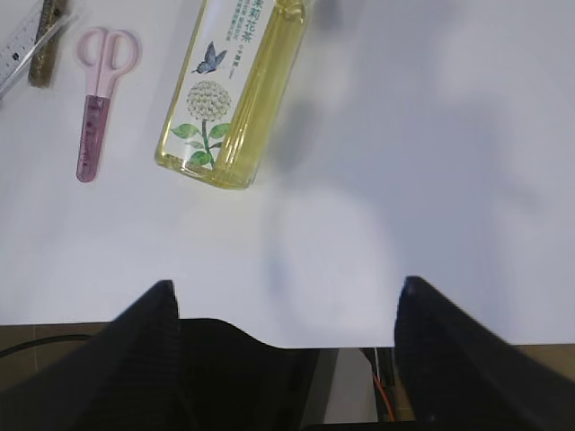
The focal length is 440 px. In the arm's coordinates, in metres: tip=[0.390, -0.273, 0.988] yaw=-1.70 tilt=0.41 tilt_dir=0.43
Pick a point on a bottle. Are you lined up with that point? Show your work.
Bottle: pixel (244, 44)
Spot straight below the gripper: (342, 212)
Gap right in the image ≈ -0.056 m
Gap up in the image ≈ 0.108 m
Image right, in the arm's axes = (cos(yaw), sin(yaw)) = (cos(-1.70), sin(-1.70)) = (-0.129, -0.992)
Image up, in the arm's axes = (-sin(yaw), cos(yaw)) = (0.992, -0.129)
Move = gap right × image right + gap up × image up = -0.056 × (-0.129, -0.992) + 0.108 × (0.992, -0.129) = (0.114, 0.042) m
New position = tip + move = (0.390, -0.273) + (0.114, 0.042) = (0.504, -0.231) m
Length of the move = √(0.114² + 0.042²) = 0.121 m
Lined up (within 0.02 m)? 0.121 ≥ 0.02, so no
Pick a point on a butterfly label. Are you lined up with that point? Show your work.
Butterfly label: pixel (222, 53)
Spot straight below the gripper: (342, 212)
Gap right in the image ≈ -0.071 m
Gap up in the image ≈ 0.103 m
Image right, in the arm's axes = (cos(yaw), sin(yaw)) = (cos(-1.70), sin(-1.70)) = (-0.129, -0.992)
Image up, in the arm's axes = (-sin(yaw), cos(yaw)) = (0.992, -0.129)
Move = gap right × image right + gap up × image up = -0.071 × (-0.129, -0.992) + 0.103 × (0.992, -0.129) = (0.111, 0.057) m
New position = tip + move = (0.390, -0.273) + (0.111, 0.057) = (0.501, -0.216) m
Length of the move = √(0.111² + 0.057²) = 0.125 m
Lined up (within 0.02 m)? 0.125 ≥ 0.02, so no
